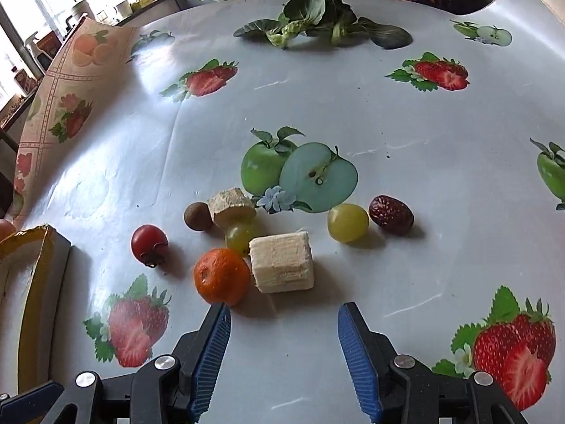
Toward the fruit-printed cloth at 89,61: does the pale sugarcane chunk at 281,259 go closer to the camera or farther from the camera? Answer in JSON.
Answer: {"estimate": "farther"}
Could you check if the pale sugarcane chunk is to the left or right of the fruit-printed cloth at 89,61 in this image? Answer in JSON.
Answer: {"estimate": "right"}
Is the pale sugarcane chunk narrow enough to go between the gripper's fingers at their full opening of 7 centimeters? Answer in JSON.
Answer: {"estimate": true}
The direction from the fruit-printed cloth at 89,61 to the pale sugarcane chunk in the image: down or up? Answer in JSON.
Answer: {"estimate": "down"}
